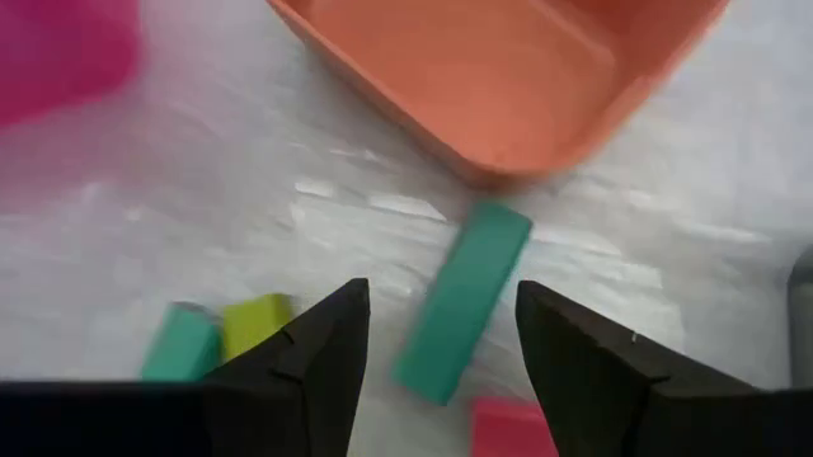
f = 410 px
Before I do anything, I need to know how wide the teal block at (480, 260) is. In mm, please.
24 mm.

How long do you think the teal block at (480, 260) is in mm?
78 mm.

